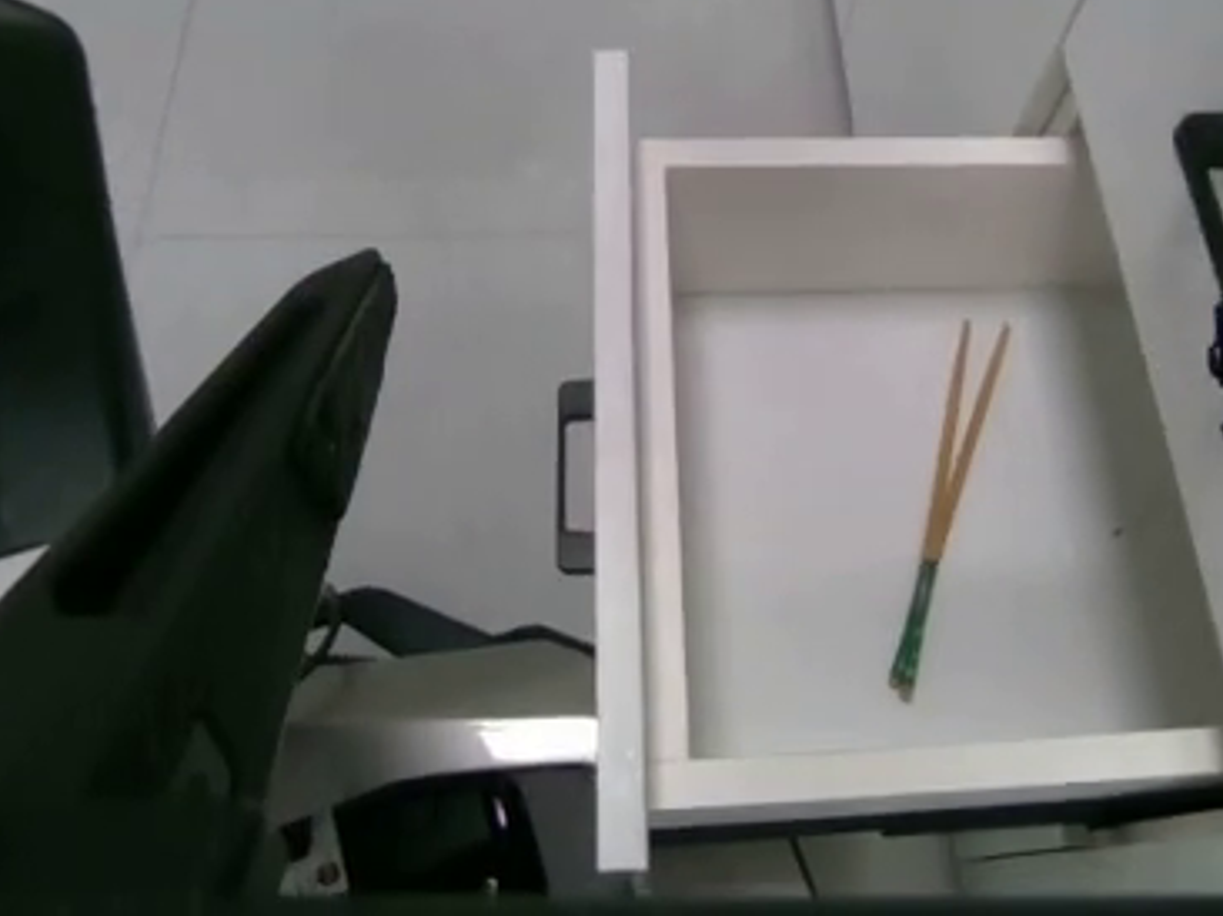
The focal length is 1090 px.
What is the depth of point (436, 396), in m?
1.034
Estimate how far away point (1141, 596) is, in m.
0.600
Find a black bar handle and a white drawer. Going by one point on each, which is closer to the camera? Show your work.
Black bar handle: pixel (1207, 132), depth ≈ 40.1 cm
White drawer: pixel (800, 252), depth ≈ 65.0 cm
Comparison: 40.1 < 65.0
Closer: black bar handle
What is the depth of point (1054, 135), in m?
0.597
